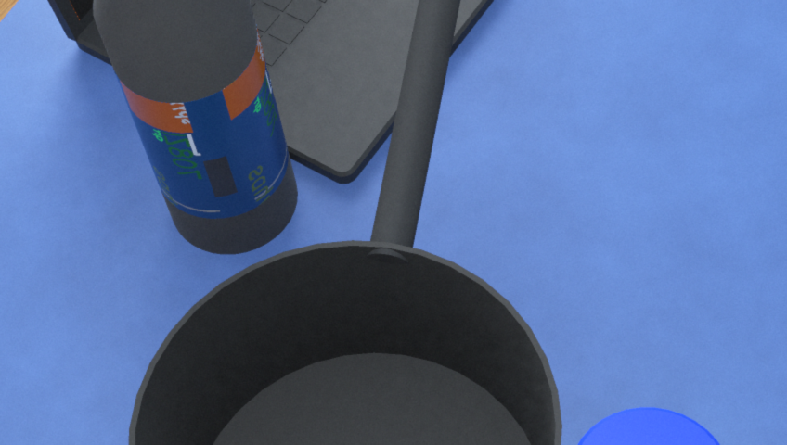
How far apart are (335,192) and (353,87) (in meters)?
0.069

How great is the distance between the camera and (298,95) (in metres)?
0.953

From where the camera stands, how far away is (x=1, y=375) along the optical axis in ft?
2.902

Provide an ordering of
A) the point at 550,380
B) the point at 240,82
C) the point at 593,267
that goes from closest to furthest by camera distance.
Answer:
the point at 550,380, the point at 240,82, the point at 593,267

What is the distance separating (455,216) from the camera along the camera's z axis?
91.3 cm

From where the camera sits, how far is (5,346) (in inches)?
35.19

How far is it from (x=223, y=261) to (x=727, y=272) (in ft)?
0.937

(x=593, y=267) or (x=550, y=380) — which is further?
(x=593, y=267)

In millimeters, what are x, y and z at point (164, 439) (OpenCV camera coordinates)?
(-113, 107, 779)

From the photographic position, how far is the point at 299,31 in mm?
978

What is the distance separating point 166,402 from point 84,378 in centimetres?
12.2

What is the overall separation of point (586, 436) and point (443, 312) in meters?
0.139

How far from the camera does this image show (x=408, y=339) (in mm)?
848

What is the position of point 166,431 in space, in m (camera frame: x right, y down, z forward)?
(-0.112, 0.103, 0.780)

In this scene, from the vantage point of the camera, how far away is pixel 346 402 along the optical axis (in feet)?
2.798

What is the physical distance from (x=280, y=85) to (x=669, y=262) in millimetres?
258

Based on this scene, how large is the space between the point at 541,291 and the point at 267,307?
0.167 m

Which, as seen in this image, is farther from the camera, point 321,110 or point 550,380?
point 321,110

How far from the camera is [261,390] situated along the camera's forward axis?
33.89 inches

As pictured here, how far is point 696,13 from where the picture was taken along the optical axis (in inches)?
38.40

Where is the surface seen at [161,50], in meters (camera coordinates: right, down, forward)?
(-0.111, -0.082, 0.752)

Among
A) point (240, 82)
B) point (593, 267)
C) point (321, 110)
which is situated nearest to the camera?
point (240, 82)

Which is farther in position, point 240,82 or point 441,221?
point 441,221
